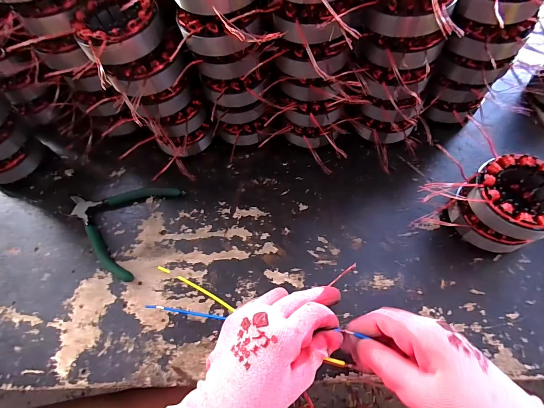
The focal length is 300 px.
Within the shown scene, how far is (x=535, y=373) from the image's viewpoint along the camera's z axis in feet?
0.959

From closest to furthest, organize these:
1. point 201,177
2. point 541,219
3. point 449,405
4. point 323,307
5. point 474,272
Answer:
point 449,405
point 323,307
point 541,219
point 474,272
point 201,177

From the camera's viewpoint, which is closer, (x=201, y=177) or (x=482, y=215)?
(x=482, y=215)

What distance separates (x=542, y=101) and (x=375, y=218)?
31.6 centimetres

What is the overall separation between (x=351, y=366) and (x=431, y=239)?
0.615 feet

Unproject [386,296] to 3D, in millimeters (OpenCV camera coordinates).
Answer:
(126, 102, 332)

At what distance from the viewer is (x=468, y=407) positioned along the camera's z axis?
0.200 metres

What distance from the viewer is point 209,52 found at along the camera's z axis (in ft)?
0.999

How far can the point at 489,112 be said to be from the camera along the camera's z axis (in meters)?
0.441

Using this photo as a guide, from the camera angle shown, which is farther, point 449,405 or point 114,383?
point 114,383

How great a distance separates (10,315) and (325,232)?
37.8cm

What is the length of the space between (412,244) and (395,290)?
64 mm

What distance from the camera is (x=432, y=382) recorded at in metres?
0.212

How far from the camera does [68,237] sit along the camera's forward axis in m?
0.379

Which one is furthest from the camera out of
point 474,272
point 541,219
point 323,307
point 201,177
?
point 201,177

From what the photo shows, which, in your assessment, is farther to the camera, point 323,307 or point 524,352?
point 524,352

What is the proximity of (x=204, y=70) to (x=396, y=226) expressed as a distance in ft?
0.979

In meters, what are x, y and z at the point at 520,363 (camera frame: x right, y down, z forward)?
(0.241, 0.154, 0.295)

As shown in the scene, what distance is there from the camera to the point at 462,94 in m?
0.380

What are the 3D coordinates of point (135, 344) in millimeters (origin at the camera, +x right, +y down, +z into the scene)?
(-146, 149, 316)

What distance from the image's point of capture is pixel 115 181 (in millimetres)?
420

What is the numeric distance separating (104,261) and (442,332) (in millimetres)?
357

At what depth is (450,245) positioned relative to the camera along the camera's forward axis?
36.1 centimetres
